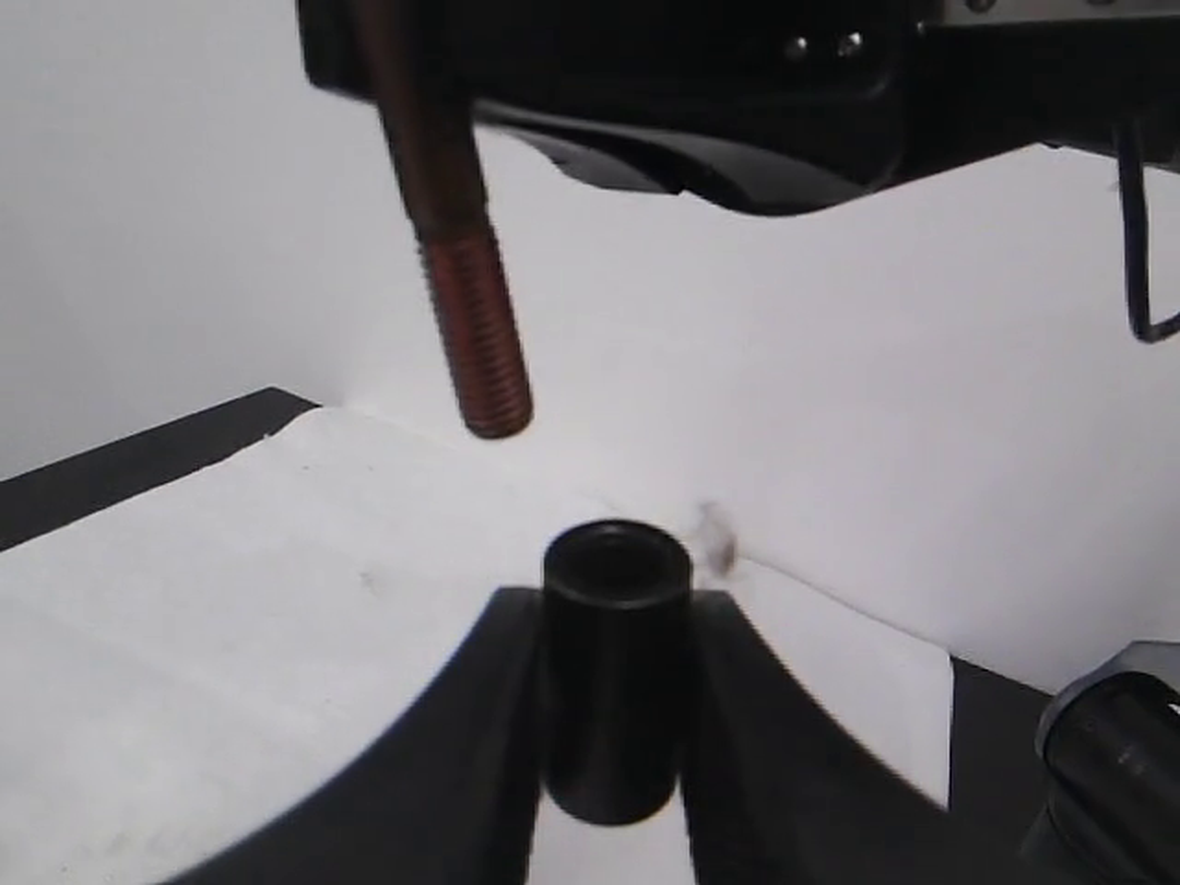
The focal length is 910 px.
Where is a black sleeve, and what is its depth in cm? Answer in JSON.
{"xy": [618, 673], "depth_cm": 10.1}
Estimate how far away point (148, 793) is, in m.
0.439
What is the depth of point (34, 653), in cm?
50.5
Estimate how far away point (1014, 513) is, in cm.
67.2
